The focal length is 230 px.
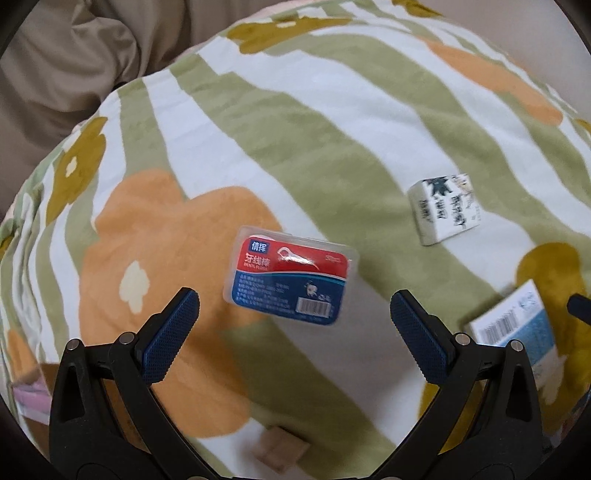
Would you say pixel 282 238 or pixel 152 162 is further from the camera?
pixel 152 162

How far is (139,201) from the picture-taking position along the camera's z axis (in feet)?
0.64

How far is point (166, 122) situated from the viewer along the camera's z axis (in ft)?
0.82

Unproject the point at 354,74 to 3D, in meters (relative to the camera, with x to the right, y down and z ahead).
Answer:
(0.054, -0.140, 0.169)

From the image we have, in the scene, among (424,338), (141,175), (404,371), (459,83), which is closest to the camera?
(424,338)

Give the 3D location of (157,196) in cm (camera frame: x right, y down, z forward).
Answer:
(-13.3, -3.0, 19.0)

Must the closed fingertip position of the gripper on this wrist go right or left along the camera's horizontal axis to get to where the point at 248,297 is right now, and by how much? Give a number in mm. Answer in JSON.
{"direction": "left", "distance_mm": 30}

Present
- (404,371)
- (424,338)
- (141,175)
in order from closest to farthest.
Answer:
(424,338) → (404,371) → (141,175)

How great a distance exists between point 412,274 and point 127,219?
256mm

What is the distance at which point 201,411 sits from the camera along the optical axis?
0.11 meters

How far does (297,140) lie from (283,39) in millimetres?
254

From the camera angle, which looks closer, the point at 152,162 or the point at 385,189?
the point at 385,189

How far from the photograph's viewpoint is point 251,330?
0.14m

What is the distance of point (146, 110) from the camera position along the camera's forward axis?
28.3 cm

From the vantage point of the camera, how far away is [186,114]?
24.7cm

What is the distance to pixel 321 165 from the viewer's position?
0.513 feet

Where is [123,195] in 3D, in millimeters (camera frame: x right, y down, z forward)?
(-196, -37, 205)

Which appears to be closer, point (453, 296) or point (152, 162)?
point (453, 296)

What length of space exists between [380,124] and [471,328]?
17.1 centimetres

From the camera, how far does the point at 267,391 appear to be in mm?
124

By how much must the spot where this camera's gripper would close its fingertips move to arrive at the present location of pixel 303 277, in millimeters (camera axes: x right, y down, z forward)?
(5, -4, 7)

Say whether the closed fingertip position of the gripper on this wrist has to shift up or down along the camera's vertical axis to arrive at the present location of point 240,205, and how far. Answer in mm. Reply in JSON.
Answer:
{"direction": "up", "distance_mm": 51}

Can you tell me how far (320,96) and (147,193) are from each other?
0.623 ft

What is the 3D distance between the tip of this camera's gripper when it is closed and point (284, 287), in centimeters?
0.9

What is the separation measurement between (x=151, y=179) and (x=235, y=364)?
197 millimetres

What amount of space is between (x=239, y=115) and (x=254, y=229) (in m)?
0.13

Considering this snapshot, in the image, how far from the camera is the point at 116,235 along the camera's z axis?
0.18m
